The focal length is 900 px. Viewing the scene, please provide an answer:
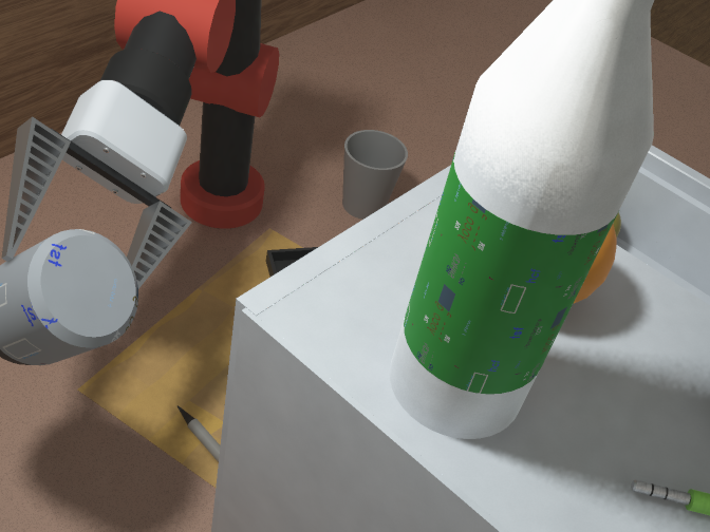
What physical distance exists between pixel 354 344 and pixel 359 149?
60.3 centimetres

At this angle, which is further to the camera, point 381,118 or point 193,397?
point 381,118

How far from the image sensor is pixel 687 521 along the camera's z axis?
46.7cm

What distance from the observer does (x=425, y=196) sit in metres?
0.618

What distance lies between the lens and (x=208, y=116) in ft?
3.156

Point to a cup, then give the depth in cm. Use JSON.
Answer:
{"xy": [367, 181], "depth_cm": 104.3}

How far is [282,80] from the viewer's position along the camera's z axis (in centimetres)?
127.7

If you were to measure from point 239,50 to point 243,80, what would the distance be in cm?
3.7

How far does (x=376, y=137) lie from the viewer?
1.083m

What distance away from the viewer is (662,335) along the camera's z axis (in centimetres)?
56.1

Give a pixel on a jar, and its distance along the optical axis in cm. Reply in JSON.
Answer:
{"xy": [57, 299], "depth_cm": 57.3}

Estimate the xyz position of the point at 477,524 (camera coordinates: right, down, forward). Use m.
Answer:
(0.061, 0.130, 0.454)

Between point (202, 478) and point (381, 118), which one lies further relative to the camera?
point (381, 118)

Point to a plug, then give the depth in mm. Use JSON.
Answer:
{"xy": [707, 504], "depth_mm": 465}

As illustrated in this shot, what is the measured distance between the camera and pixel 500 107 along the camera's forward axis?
358mm

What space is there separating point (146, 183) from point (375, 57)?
744mm

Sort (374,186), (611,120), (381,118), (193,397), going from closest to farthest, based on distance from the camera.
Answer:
(611,120) < (193,397) < (374,186) < (381,118)

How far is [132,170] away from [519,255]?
1.254 ft

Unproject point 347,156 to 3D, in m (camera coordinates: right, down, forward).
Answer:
(-0.009, -0.127, 1.042)

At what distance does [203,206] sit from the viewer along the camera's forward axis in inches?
40.09
